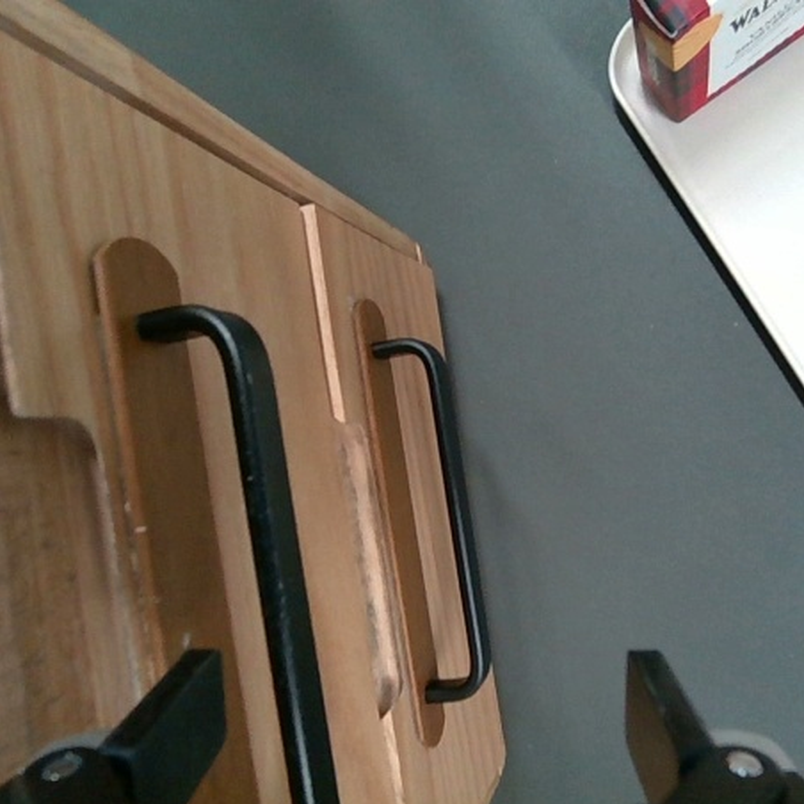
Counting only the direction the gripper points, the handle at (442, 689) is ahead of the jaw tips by 14.9 cm.
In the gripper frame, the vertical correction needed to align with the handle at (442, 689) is 8.7 cm down.
